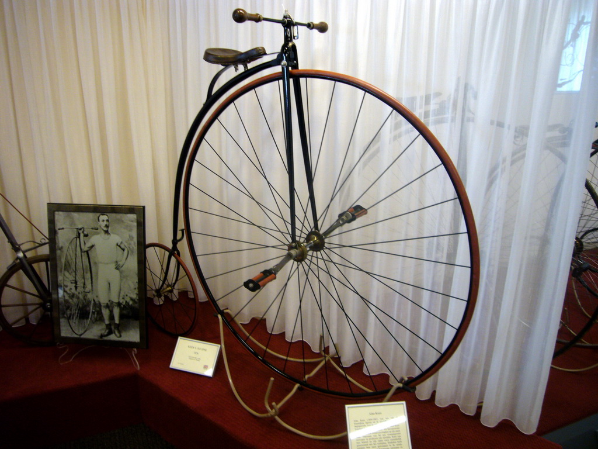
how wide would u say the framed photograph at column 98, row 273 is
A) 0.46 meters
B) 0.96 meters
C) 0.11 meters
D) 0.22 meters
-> A) 0.46 meters
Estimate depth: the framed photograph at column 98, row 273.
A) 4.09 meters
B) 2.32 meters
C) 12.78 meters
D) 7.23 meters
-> B) 2.32 meters
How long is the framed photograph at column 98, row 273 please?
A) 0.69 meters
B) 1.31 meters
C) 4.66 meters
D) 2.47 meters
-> A) 0.69 meters
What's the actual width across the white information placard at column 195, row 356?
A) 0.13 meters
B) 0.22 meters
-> B) 0.22 meters
